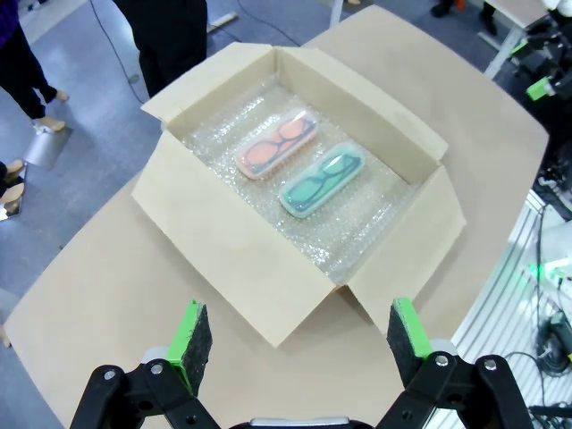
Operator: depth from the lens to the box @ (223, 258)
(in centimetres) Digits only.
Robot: 44.0
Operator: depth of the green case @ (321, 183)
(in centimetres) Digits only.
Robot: 52.8
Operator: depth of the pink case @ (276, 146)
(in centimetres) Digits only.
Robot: 54.1
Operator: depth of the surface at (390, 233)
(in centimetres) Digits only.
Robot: 40.8
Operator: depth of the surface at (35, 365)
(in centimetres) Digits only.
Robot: 40.7
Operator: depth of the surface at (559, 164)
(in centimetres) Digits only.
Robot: 150.8
